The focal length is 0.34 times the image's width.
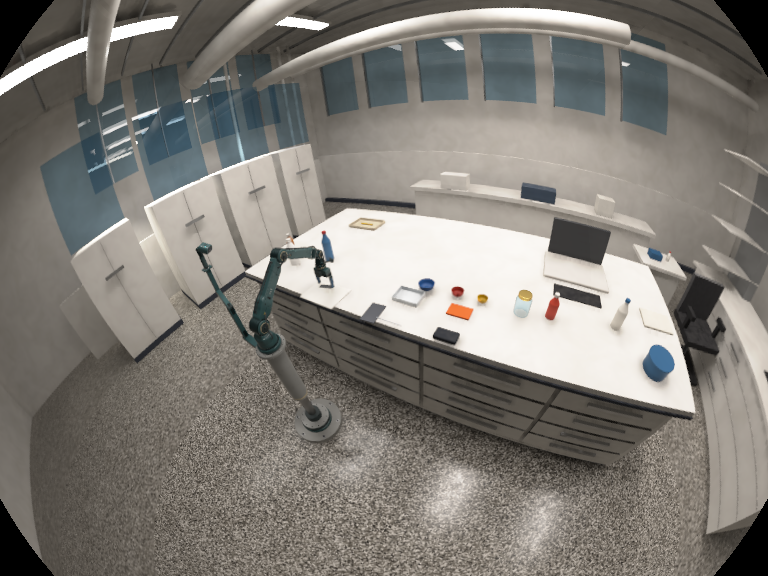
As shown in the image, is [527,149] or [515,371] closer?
[515,371]

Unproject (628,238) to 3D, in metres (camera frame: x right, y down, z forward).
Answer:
(3.333, -0.675, 2.456)

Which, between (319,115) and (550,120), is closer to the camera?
(550,120)

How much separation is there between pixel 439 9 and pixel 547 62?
218.6cm

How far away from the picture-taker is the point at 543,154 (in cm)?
380.4

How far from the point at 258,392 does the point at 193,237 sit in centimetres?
235.4

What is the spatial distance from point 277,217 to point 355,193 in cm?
243.6

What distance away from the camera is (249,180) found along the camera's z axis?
3434 millimetres

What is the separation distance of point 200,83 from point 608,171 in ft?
23.65

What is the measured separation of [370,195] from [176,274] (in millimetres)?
4341

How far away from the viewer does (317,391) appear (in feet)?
6.78

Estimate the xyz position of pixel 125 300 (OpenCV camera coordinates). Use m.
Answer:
(-3.254, 0.157, 2.182)

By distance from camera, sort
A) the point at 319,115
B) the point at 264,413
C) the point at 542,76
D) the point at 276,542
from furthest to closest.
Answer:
the point at 319,115 → the point at 542,76 → the point at 264,413 → the point at 276,542

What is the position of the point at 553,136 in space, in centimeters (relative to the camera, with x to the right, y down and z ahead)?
(304.0, -271.7, 350.0)

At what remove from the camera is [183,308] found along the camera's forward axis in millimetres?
3305

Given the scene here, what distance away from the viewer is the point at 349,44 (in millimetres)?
2481

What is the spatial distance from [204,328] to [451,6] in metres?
6.60

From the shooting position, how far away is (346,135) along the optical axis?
5.77m

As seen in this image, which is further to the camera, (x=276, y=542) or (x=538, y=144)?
(x=538, y=144)

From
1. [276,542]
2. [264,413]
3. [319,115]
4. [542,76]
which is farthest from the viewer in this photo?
[319,115]

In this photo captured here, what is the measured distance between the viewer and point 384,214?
8.741ft

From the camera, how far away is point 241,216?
11.499 ft

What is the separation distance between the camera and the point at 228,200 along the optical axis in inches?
127.71
